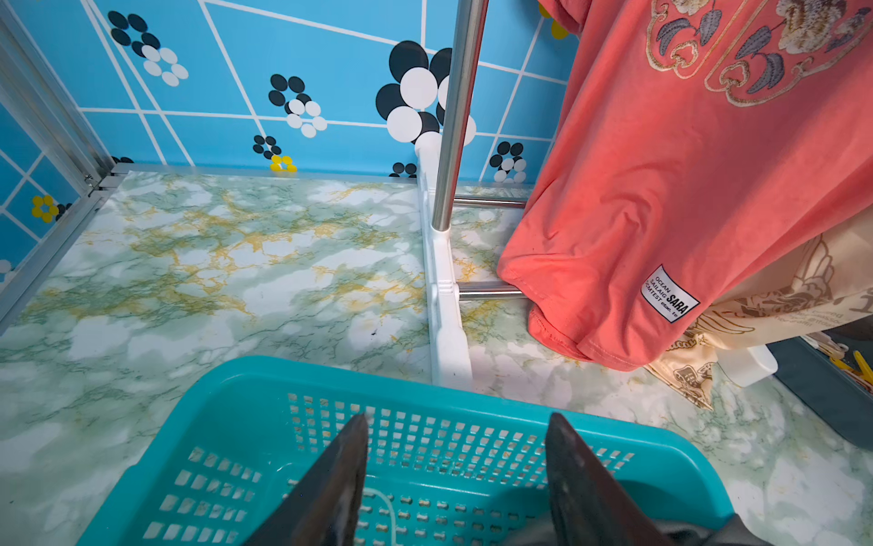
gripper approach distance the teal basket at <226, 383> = 73 millimetres
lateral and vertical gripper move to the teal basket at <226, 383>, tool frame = 139 millimetres to the left / 63 millimetres down
